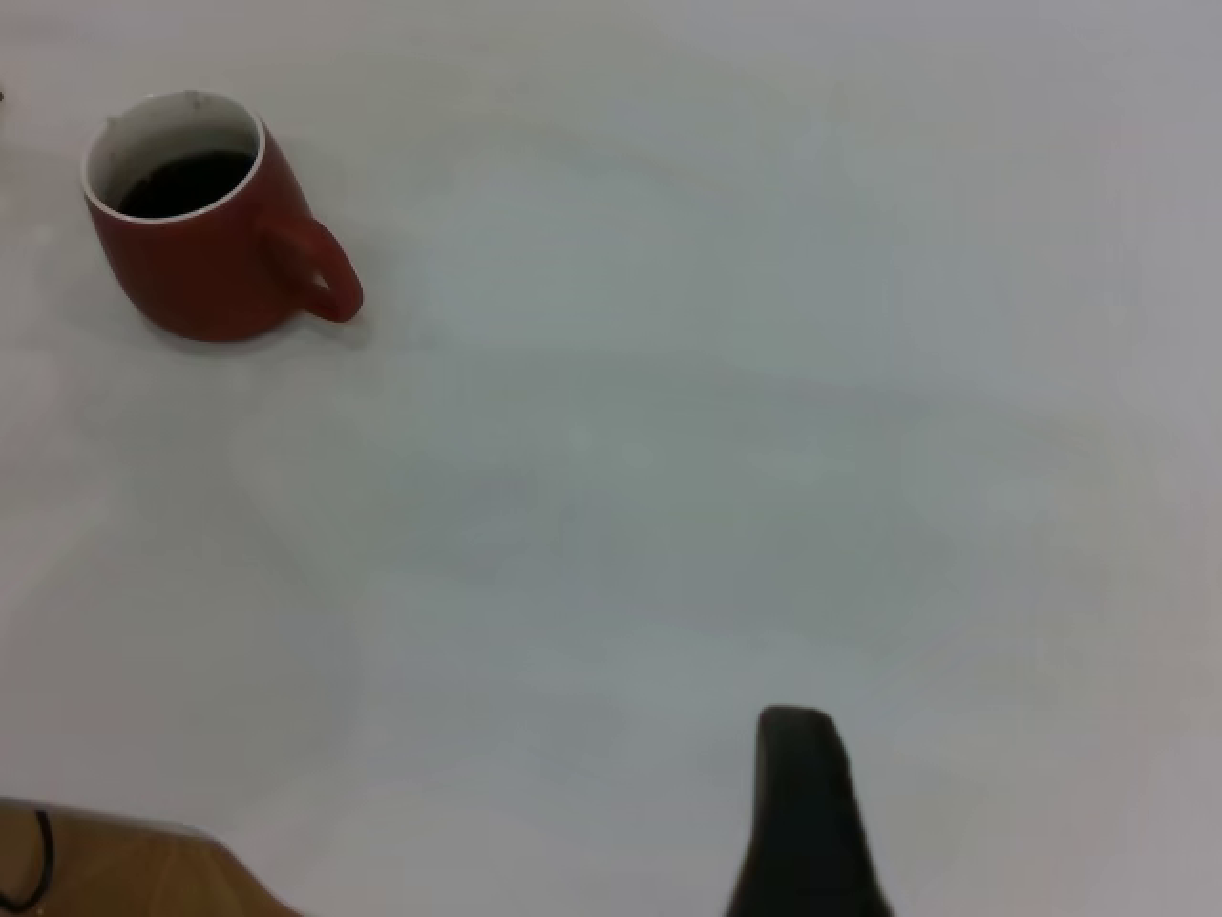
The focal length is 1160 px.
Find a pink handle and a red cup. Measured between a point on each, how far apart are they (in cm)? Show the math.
Pink handle: at (337, 300), depth: about 55.4 cm
Red cup: at (218, 272), depth: about 53.5 cm
Offset in the image plane: about 5.0 cm
Depth offset = 55.4 - 53.5 = 1.9 cm
Straight-line distance = sqrt(offset in the image plane^2 + depth offset^2) = sqrt(5.0^2 + 1.9^2) = 5.3 cm
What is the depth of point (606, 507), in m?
0.536
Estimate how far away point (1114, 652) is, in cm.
50.2
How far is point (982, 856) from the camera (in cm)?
46.1
